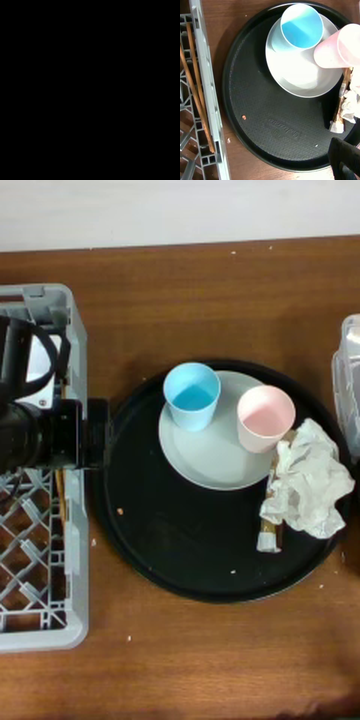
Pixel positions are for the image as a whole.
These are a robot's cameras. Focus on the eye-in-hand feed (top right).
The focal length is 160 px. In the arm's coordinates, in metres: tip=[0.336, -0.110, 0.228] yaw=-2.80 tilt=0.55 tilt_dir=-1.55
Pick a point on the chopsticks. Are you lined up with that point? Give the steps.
Chopsticks: pixel (194, 95)
Spot straight below the gripper: (227, 114)
Offset right in the picture ≈ -0.060 m
Offset up in the picture ≈ 0.036 m
Picture right, in the arm's axes = (cos(yaw), sin(yaw)) = (cos(-2.80), sin(-2.80)) = (-0.942, -0.335)
Picture up, in the arm's axes = (-sin(yaw), cos(yaw)) = (0.335, -0.942)
Move = offset right * picture right + offset up * picture up = -0.060 * (-0.942, -0.335) + 0.036 * (0.335, -0.942) = (0.069, -0.014) m
Goal = tip + move = (0.336, -0.110) + (0.069, -0.014) = (0.405, -0.124) m
Distance to move = sqrt(0.069^2 + (-0.014)^2) = 0.070 m
Lined up (within 0.02 m)? 0.070 >= 0.02, so no
